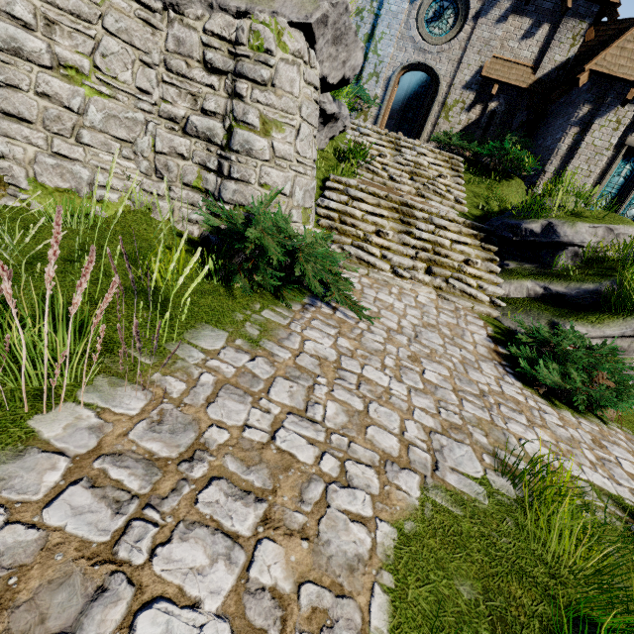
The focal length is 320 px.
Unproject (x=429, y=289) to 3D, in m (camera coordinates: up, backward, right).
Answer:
(0.60, -6.98, 2.48)

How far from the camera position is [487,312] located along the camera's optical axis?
7.09 metres

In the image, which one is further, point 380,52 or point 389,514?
point 380,52

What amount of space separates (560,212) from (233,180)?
789 cm

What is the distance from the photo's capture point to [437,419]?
3.47 m

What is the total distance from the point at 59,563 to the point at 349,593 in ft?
4.58

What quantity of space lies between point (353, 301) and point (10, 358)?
13.5ft

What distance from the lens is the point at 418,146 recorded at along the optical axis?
11594 mm

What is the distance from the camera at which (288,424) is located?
8.52 feet

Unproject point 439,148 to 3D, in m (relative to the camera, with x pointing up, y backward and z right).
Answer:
(7.58, -14.23, 5.49)

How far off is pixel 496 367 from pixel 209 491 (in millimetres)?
5190

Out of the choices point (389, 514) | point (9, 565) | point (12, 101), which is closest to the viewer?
point (9, 565)

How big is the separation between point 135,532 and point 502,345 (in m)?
6.46

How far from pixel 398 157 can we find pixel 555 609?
11.4 metres

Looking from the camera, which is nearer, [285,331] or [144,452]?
[144,452]

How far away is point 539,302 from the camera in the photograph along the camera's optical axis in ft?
23.7

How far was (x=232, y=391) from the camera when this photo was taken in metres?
2.69

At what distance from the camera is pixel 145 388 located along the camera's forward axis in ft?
7.83

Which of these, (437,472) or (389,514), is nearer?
(389,514)

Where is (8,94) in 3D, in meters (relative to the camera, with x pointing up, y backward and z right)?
(3.01, -4.29, -4.18)

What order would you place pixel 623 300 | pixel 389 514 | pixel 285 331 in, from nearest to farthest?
1. pixel 389 514
2. pixel 285 331
3. pixel 623 300

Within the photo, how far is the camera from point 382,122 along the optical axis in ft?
47.9

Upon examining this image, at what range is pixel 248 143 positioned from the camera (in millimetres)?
4859
